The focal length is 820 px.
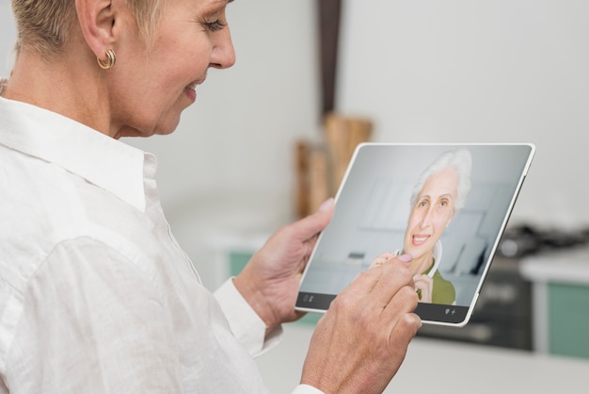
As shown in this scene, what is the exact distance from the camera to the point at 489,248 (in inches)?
41.6

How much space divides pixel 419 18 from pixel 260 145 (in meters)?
0.78

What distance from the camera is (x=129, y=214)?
816 millimetres

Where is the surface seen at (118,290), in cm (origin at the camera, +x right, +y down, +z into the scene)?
(-16, 8, 74)

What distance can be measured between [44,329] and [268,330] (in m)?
0.61

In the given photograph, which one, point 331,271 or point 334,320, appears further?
point 331,271

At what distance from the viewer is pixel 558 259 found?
94.6 inches

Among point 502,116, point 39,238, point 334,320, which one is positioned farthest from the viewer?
point 502,116

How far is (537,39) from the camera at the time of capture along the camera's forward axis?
2.93 metres

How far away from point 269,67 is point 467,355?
1.95m

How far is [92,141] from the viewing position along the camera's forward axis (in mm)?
860

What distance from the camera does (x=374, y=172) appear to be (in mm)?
1252

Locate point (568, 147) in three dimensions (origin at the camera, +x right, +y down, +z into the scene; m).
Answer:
(0.95, -0.17, 2.87)

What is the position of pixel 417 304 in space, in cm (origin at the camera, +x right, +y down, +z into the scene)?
(15, 13, 101)

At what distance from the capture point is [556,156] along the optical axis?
2.89m

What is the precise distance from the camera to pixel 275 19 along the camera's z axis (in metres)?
3.16

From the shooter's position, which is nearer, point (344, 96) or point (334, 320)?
point (334, 320)

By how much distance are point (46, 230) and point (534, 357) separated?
0.93m

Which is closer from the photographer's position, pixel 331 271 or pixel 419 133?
pixel 331 271

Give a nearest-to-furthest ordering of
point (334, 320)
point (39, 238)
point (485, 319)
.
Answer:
point (39, 238)
point (334, 320)
point (485, 319)

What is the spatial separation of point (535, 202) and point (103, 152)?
2.35m

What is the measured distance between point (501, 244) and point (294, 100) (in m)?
1.11

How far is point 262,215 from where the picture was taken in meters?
3.16
